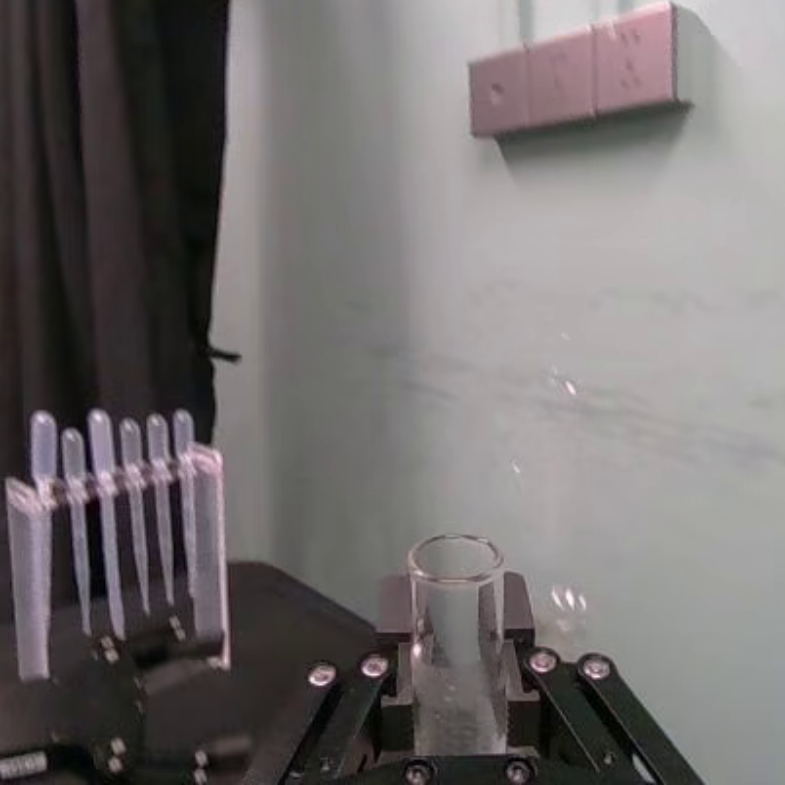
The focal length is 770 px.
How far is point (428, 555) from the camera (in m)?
0.155
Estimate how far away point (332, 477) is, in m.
1.287
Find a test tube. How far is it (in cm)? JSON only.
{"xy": [452, 569], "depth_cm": 15.5}
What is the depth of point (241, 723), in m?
0.602
